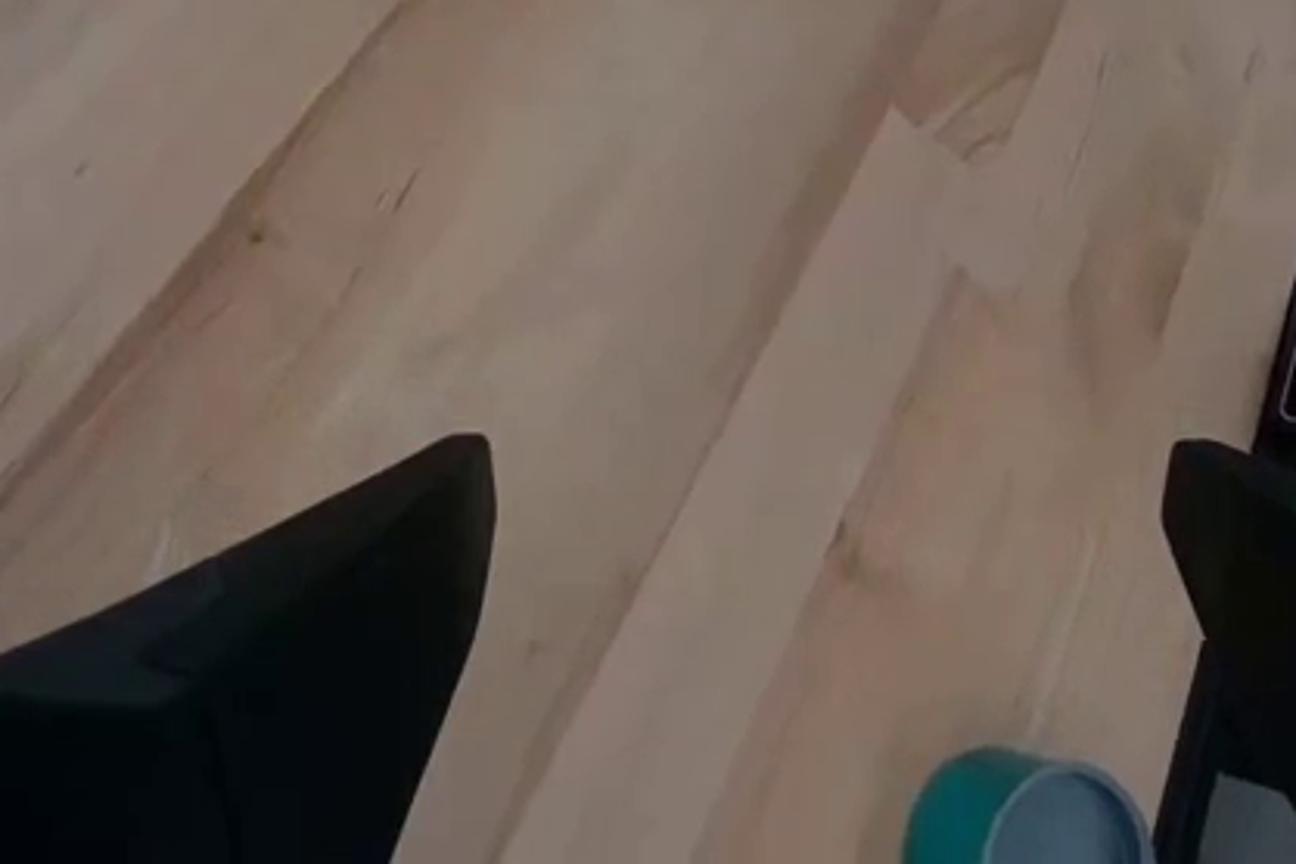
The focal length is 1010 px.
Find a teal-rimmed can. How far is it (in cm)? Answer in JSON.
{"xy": [1030, 812], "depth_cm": 27.7}
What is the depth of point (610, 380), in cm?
27.7
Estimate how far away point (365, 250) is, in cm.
25.5
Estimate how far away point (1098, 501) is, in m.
0.348
